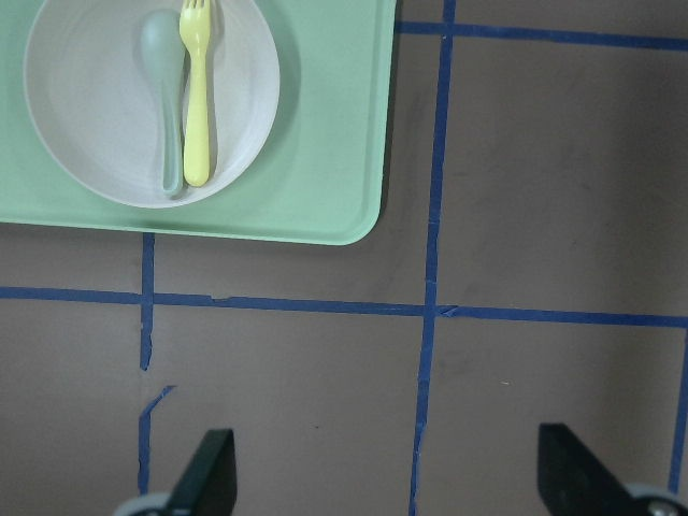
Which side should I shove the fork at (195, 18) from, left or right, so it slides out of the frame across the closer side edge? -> right
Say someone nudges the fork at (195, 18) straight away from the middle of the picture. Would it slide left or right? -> left
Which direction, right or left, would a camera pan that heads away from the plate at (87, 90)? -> right
